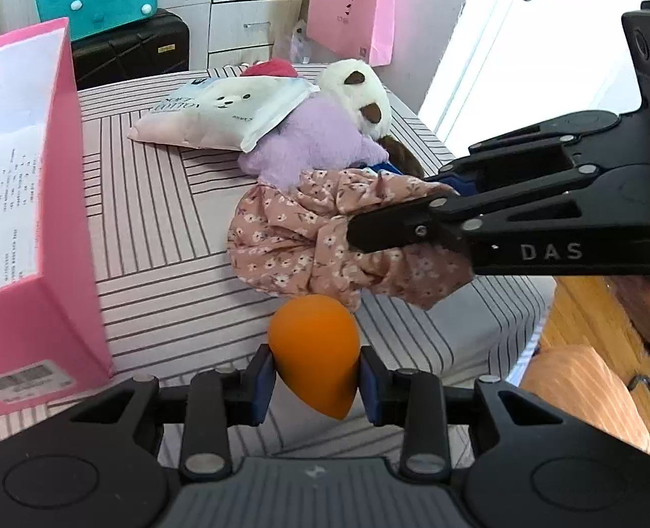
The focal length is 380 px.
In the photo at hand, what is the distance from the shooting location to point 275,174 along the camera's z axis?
0.911ft

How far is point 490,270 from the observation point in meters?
0.121

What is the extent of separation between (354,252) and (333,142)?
0.148 m

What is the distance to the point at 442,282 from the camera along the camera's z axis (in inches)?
6.45

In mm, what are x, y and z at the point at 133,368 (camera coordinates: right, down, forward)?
(-108, 59, 189)

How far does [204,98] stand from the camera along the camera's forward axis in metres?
0.287

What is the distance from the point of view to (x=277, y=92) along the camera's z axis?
268 millimetres

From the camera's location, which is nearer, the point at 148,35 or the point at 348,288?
the point at 348,288

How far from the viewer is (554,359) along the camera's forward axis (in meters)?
0.571

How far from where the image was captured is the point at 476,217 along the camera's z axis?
0.132 metres

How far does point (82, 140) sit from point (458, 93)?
89.5cm

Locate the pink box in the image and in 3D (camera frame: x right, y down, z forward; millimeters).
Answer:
(59, 239), at (-112, -11, 130)

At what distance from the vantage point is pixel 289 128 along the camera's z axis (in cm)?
28.3

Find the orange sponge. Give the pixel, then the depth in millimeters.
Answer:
(316, 350), 138 millimeters

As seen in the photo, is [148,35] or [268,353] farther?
[148,35]

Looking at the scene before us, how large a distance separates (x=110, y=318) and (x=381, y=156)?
248 mm

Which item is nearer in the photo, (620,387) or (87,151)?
(87,151)

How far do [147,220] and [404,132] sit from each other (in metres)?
0.284

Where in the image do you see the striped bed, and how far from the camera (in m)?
(160, 208), 0.257 m

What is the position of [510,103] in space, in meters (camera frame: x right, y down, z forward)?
(0.577, -0.495, 0.991)
